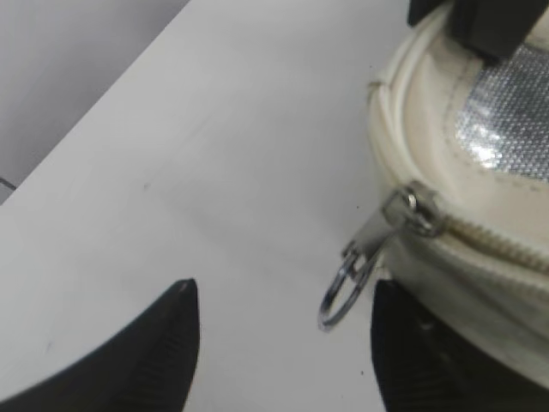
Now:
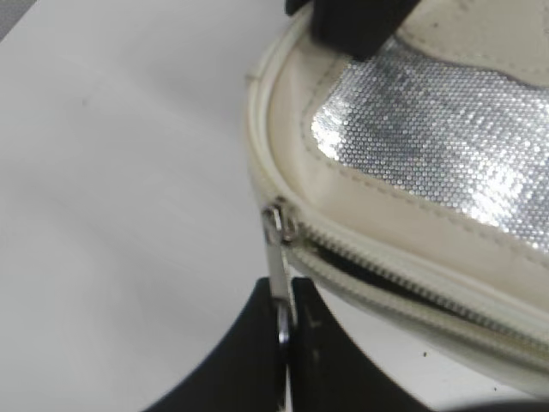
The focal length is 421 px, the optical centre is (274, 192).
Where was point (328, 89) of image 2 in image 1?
[465, 95]
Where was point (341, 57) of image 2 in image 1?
[473, 63]
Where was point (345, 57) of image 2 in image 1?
[476, 62]
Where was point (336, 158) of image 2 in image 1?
[489, 164]
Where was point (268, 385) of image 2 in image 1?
on the gripper
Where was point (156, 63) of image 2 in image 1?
[226, 141]
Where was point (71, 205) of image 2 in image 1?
[141, 284]
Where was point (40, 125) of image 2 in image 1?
[113, 206]
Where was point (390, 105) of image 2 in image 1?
[537, 108]
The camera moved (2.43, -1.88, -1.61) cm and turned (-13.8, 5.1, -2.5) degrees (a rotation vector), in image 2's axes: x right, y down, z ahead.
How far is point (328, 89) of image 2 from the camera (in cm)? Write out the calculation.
In image 1: (465, 95)
Lens distortion: small
Without the rotation = (465, 95) rotated by (13.8, -5.1, 2.5) degrees = (442, -6)
Shift in x = 442 - 328 = 114 px
Pixels from centre = 442 - 274 = 168 px
Depth = (focal length * move right - pixels from centre * move ahead) / shift = (421 * 2.43 - 168 * (-1.61)) / 114 = (1023.03 - (-270.48)) / 114 = 1293.51 / 114 = 11.3 cm
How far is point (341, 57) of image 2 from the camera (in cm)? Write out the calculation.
In image 1: (473, 63)
Lens distortion: small
Without the rotation = (473, 63) rotated by (13.8, -5.1, 2.5) degrees = (455, -42)
Shift in x = 455 - 341 = 114 px
Pixels from centre = 455 - 274 = 181 px
Depth = (focal length * move right - pixels from centre * move ahead) / shift = (421 * 2.43 - 181 * (-1.61)) / 114 = (1023.03 - (-291.41)) / 114 = 1314.44 / 114 = 11.5 cm
